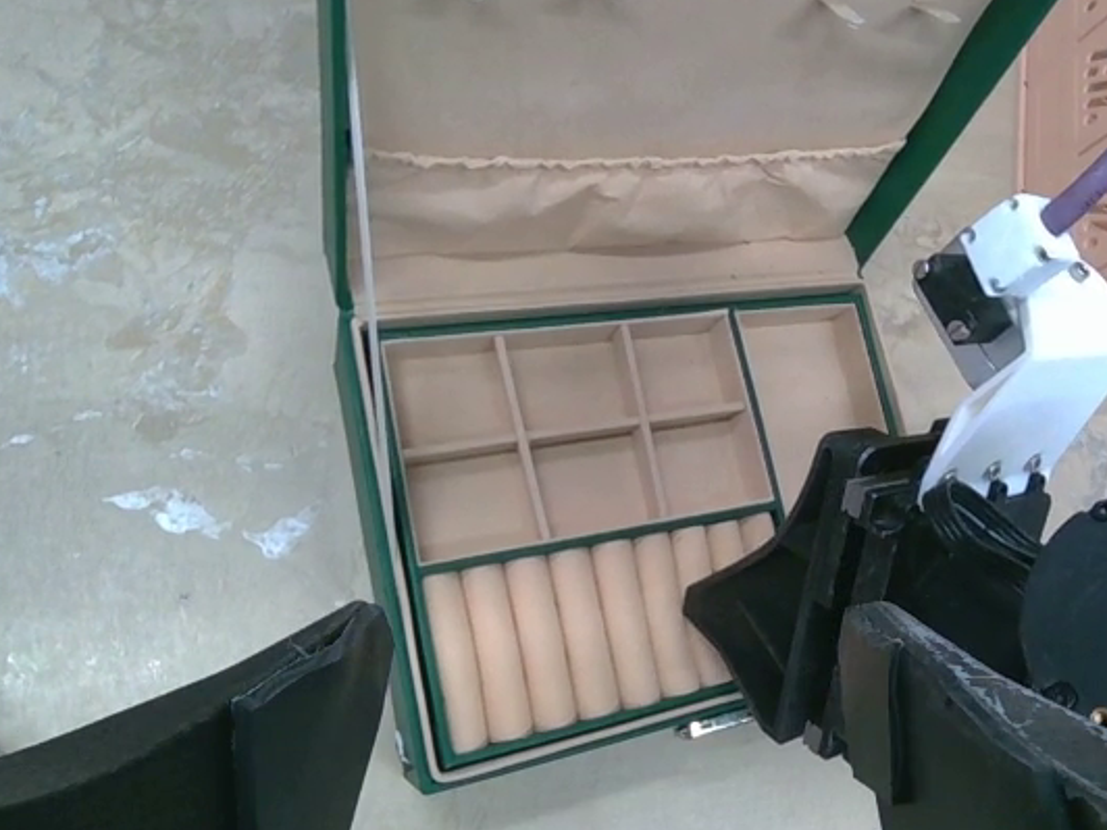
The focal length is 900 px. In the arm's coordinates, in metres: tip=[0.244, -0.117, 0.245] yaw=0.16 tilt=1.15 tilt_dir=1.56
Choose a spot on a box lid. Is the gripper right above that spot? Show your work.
Box lid: pixel (656, 132)
Spot straight below the gripper: (465, 681)
Error right in the image: about 0.043 m
Error up in the image: about 0.185 m
Image right, in the arm's axes = (cos(yaw), sin(yaw)) = (cos(0.16), sin(0.16)) = (0.987, 0.159)
Image up, in the arm's axes = (-sin(yaw), cos(yaw)) = (-0.159, 0.987)
Move = error right * image right + error up * image up = 0.043 * (0.987, 0.159) + 0.185 * (-0.159, 0.987) = (0.013, 0.189) m
Goal = tip + move = (0.244, -0.117) + (0.013, 0.189) = (0.257, 0.072) m
Length of the move = sqrt(0.013^2 + 0.189^2) = 0.189 m
Lined up (within 0.02 m)? 0.189 >= 0.02, so no
